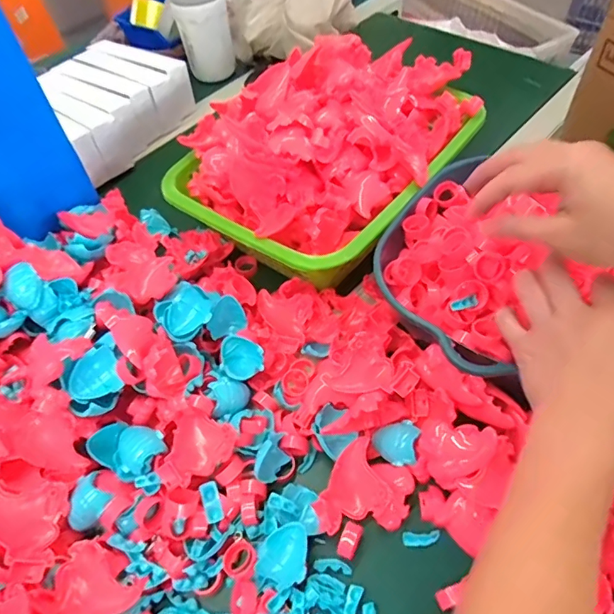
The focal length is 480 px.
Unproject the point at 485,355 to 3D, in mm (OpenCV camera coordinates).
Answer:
(143, 39, 385)

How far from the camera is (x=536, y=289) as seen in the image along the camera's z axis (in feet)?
1.114

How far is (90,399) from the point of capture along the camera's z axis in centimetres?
39.3

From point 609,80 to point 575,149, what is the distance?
0.347m

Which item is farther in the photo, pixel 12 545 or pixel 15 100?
pixel 15 100

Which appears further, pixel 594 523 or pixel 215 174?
pixel 215 174

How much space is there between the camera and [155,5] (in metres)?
0.825

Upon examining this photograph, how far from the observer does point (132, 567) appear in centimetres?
35.8

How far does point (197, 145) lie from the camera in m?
0.573

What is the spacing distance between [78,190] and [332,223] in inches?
11.19

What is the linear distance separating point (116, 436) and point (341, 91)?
441 mm

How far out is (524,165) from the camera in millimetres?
324

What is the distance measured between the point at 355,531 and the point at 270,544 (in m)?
0.067

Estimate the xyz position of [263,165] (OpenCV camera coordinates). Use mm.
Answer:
(-44, -144, 488)

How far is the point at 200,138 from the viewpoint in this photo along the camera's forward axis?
580 millimetres

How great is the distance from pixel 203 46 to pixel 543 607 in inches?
32.38

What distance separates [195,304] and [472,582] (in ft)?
1.062

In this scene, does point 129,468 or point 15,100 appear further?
point 15,100

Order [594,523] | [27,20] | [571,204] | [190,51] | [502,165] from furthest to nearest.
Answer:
[27,20], [190,51], [502,165], [571,204], [594,523]

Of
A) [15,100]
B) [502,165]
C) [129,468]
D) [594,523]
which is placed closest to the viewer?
[594,523]

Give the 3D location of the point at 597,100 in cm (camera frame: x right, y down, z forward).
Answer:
(34.7, -24.5, 57.3)

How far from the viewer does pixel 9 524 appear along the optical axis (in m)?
0.364

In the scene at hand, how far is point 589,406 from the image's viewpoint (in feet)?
0.972
